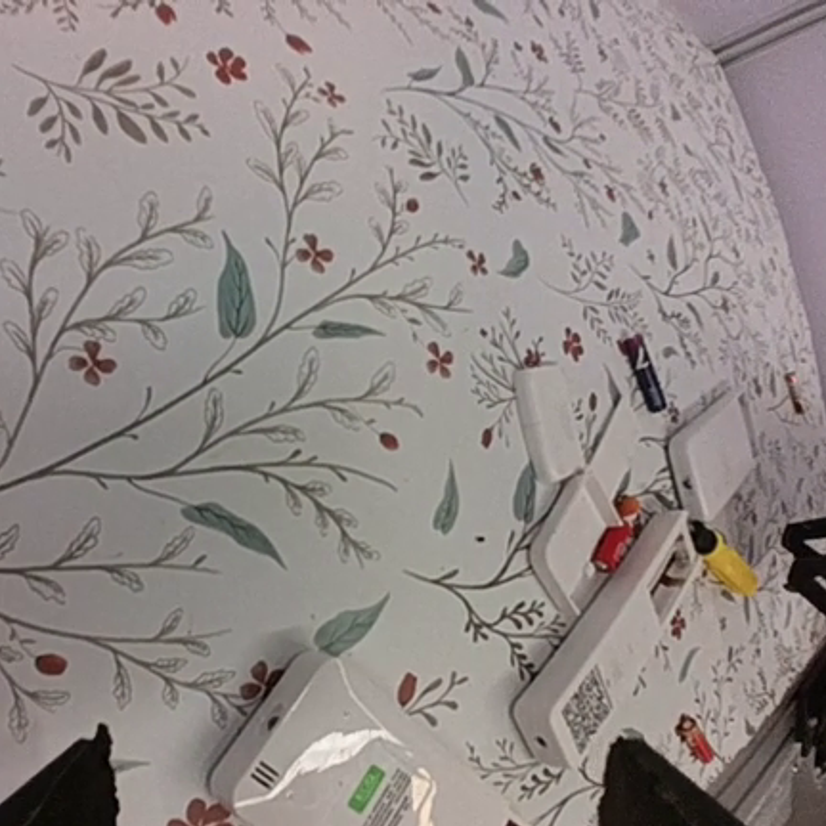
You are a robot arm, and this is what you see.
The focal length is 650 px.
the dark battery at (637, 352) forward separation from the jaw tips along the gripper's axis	25.5 cm.
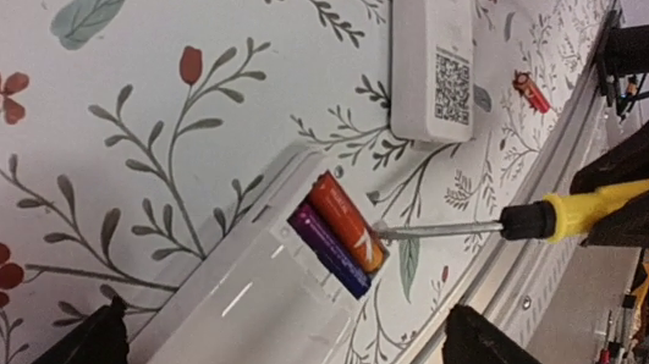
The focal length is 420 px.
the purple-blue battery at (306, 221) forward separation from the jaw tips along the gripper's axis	3.5 cm.
